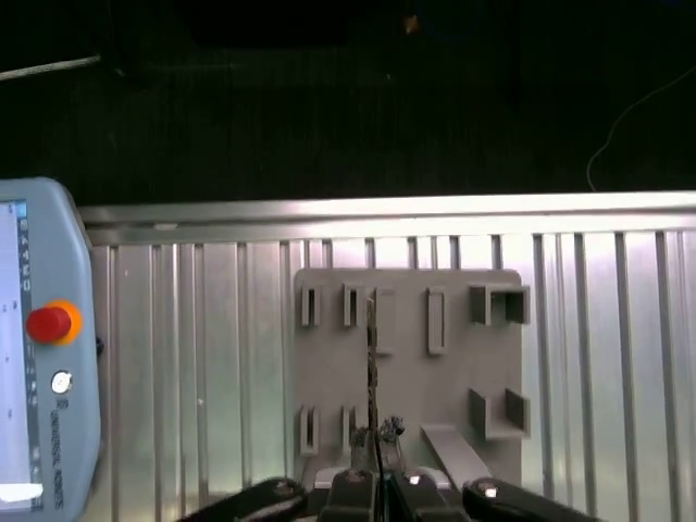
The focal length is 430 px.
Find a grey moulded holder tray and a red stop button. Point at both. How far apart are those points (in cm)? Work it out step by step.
Grey moulded holder tray: pixel (448, 323), depth ≈ 38.4 cm
Red stop button: pixel (49, 323), depth ≈ 33.6 cm
Gap across the image ≈ 32.5 cm
Depth gap = 38.4 − 33.6 = 4.8 cm
Distance = √(gap across the image² + depth gap²) = √(32.5² + 4.8²) = 32.9 cm
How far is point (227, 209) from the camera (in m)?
0.399
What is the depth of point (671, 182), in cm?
122.1
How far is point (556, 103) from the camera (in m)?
1.210
